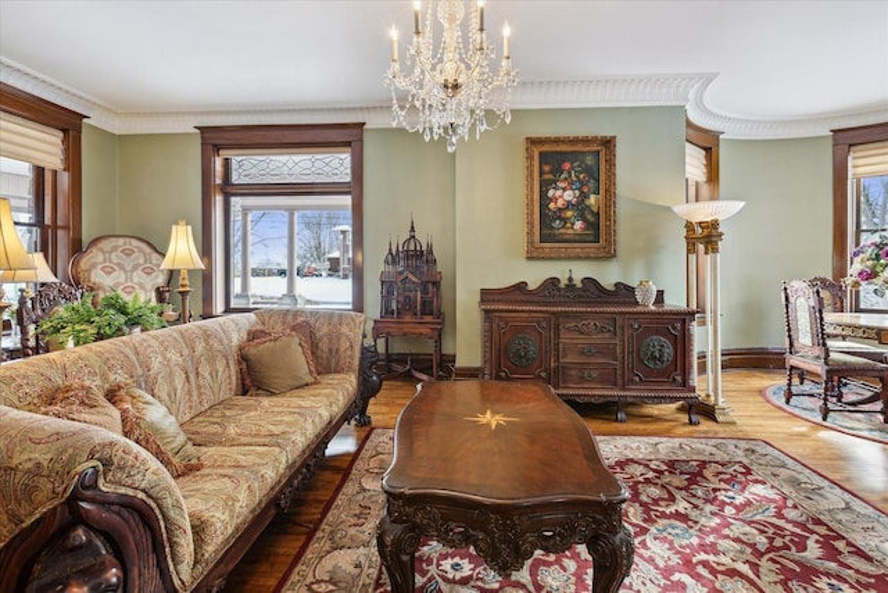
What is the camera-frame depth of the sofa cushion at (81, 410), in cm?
141.2
